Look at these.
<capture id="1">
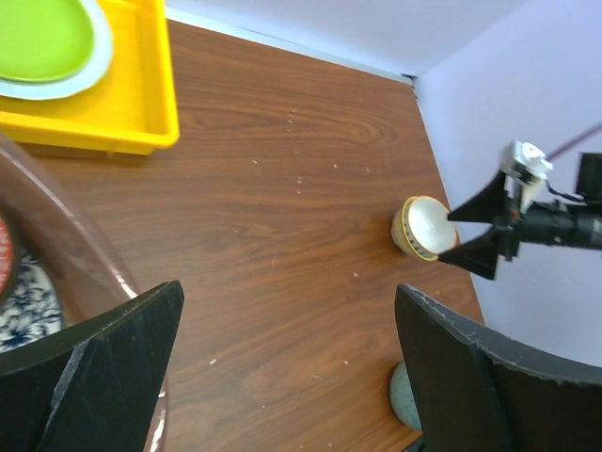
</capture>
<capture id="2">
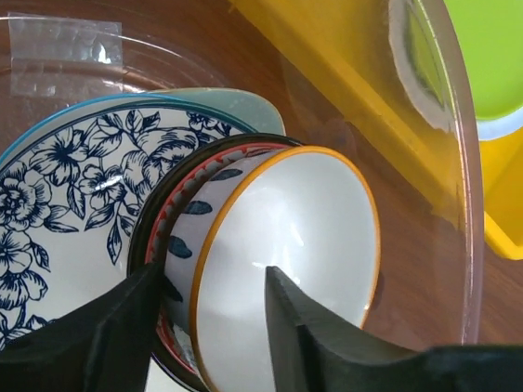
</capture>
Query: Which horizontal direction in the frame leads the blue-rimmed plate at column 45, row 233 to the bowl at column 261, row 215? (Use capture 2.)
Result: right
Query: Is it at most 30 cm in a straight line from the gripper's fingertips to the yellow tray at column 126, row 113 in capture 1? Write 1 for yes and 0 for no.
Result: 0
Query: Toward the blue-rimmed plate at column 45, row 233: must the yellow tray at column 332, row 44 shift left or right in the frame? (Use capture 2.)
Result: left
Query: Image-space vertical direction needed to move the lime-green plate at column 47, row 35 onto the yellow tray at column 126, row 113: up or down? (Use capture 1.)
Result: down
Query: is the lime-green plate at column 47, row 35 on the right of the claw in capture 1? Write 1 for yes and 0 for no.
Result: 0
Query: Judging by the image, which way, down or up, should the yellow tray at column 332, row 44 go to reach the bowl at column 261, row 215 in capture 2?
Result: down
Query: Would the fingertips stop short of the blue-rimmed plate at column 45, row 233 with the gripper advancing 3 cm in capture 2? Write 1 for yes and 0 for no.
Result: 1
